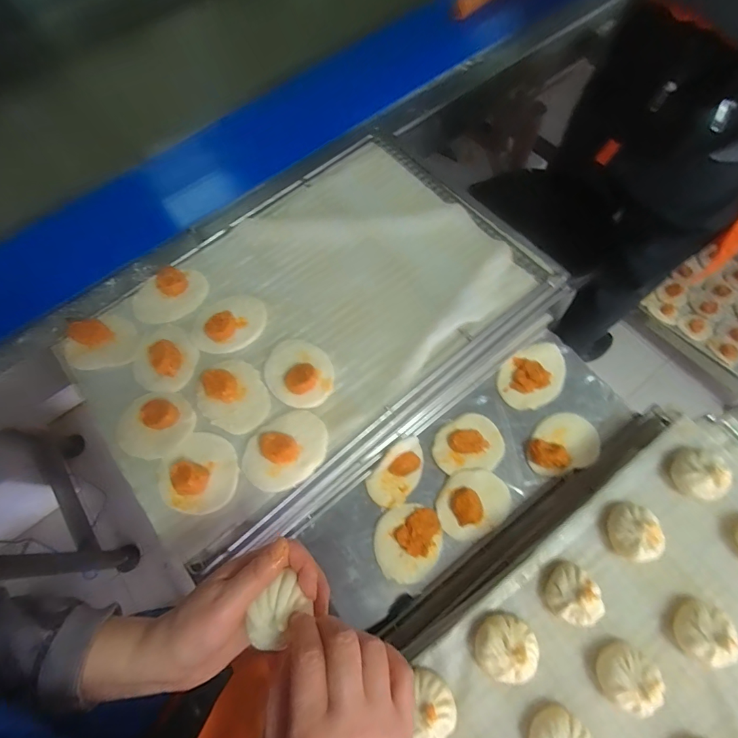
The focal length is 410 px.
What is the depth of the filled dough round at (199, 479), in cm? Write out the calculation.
Opposite edges: (199, 432), (199, 516)
Actual size ≈ 9.9 cm
Size in the image = 516 - 432 = 84 px
Distance = focal length * actual size / size in the image = 410 * 9.9 / 84 = 48.3 cm
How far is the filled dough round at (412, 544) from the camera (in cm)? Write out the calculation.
Opposite edges: (407, 504), (407, 585)
Actual size ≈ 10.8 cm
Size in the image = 585 - 504 = 81 px
Distance = focal length * actual size / size in the image = 410 * 10.8 / 81 = 54.7 cm
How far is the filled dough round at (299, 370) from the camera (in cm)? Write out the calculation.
Opposite edges: (263, 373), (335, 373)
Actual size ≈ 9.3 cm
Size in the image = 335 - 263 = 72 px
Distance = focal length * actual size / size in the image = 410 * 9.3 / 72 = 53.0 cm
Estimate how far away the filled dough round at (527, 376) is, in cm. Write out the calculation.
Opposite edges: (496, 376), (565, 376)
Actual size ≈ 10.4 cm
Size in the image = 565 - 496 = 69 px
Distance = focal length * actual size / size in the image = 410 * 10.4 / 69 = 61.8 cm
